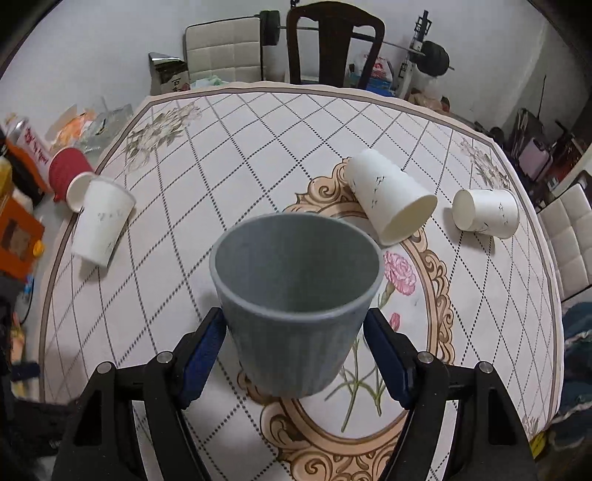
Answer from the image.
[INFO] depth at pixel (185, 369): 64 millimeters
[INFO] depth of the round table @ (258, 147): 285 millimeters
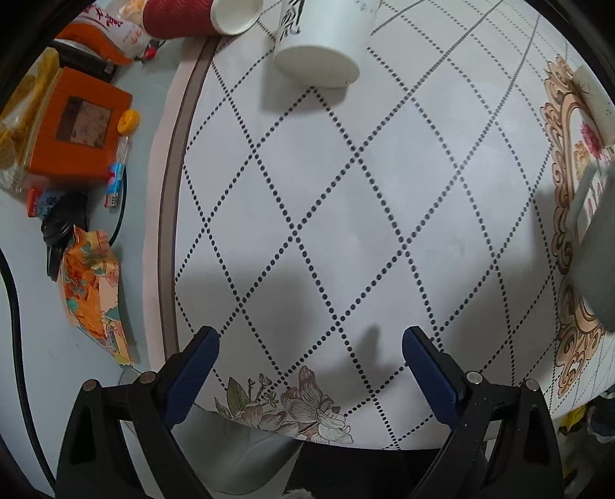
[INFO] depth at pixel (283, 283): 152 millimeters
[INFO] depth of the patterned worktop @ (346, 230): 140 millimeters
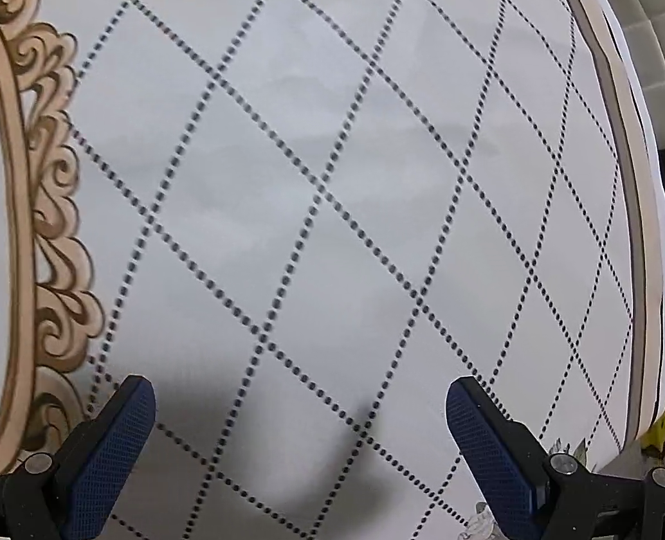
[INFO] depth at pixel (440, 312): 172 millimeters
[INFO] depth of pixel (456, 116): 171 millimeters
